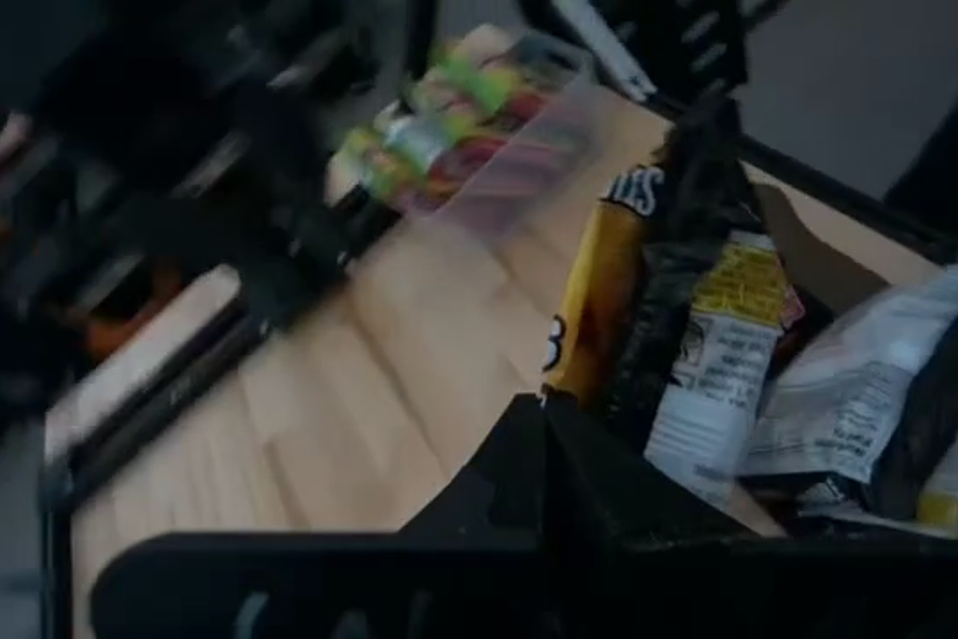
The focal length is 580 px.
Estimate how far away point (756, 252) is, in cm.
14.3
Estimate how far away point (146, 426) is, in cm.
61.8
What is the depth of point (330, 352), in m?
0.562
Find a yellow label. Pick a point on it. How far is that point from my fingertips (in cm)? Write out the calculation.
Where the fingertips would meet: pixel (551, 425), depth ≈ 11.0 cm
Yellow label: pixel (744, 286), depth ≈ 14.0 cm
Forward = object depth − fingertip depth = 14.0 − 11.0 = 3.0 cm
Right of the fingertips ≈ 5.0 cm
Down from the fingertips ≈ -2.8 cm
Total distance = √(forward² + right² + down²) = √(3.0² + 5.0² + (-2.8)²) = 6.5 cm
